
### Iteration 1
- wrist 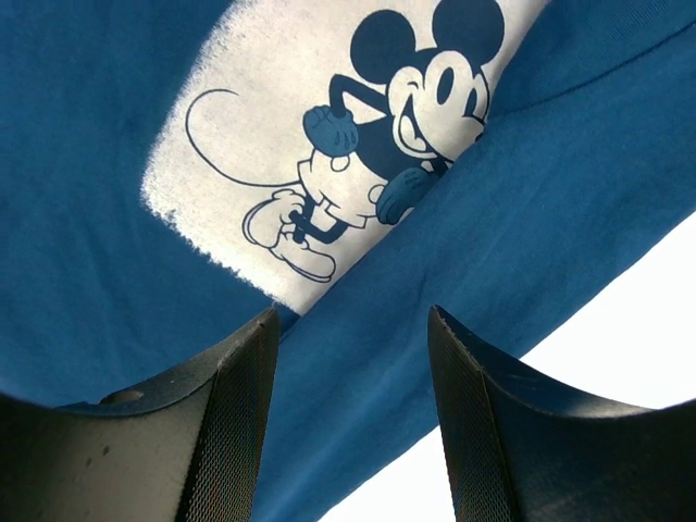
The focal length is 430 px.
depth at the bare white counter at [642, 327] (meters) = 0.216

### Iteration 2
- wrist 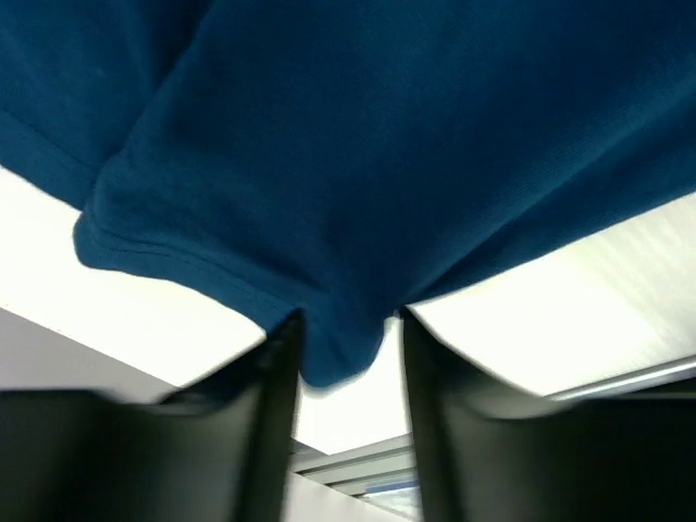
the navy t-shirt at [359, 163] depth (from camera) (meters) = 0.116
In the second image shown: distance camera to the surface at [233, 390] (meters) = 0.079

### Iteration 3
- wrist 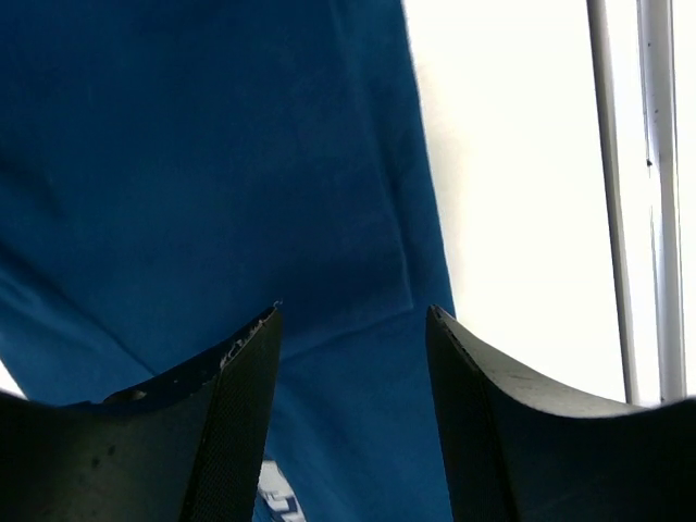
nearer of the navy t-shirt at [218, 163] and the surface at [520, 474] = surface at [520, 474]
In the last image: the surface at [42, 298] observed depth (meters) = 0.191
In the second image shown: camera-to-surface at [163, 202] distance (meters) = 0.134

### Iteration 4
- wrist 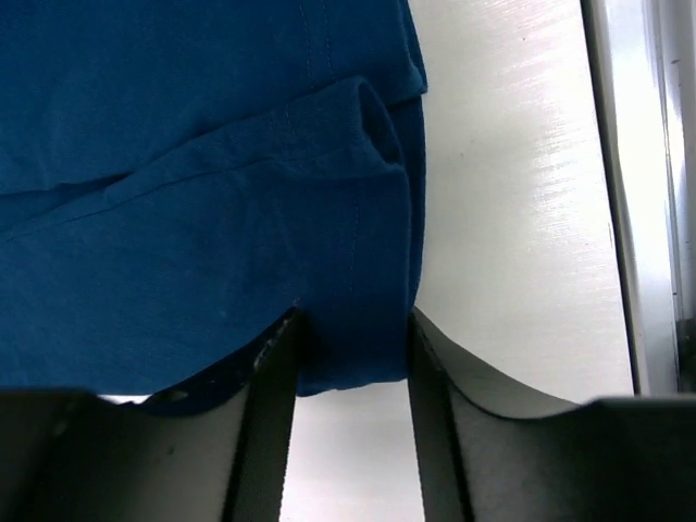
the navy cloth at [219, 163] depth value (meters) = 0.139
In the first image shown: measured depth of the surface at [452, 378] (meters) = 0.111
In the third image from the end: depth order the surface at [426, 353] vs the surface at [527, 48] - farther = surface at [426, 353]
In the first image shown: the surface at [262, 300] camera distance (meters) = 0.213
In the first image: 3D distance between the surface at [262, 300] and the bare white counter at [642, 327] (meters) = 0.194
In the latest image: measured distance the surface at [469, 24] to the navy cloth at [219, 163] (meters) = 0.085
